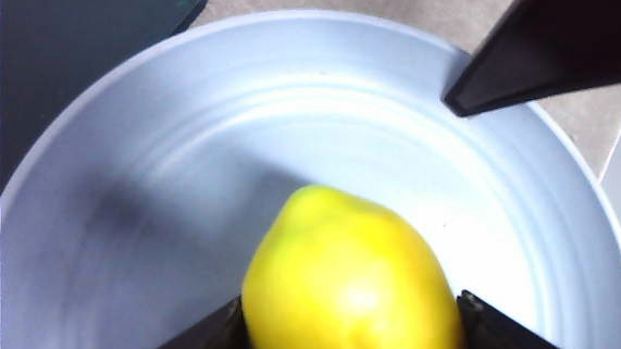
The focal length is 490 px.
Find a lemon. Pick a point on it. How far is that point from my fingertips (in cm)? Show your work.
Where the fingertips would meet: at (355, 308), depth ≈ 13.3 cm
Lemon: at (354, 327), depth ≈ 10.2 cm
Forward = object depth - fingertip depth = 10.2 - 13.3 = -3.1 cm
Right of the fingertips ≈ 0.0 cm
Down from the fingertips ≈ -0.2 cm
Straight-line distance = √(forward² + right² + down²) = √((-3.1)² + 0.0² + (-0.2)²) = 3.1 cm
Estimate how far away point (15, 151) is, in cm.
24.1
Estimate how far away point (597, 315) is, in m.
0.197
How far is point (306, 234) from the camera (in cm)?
11.3
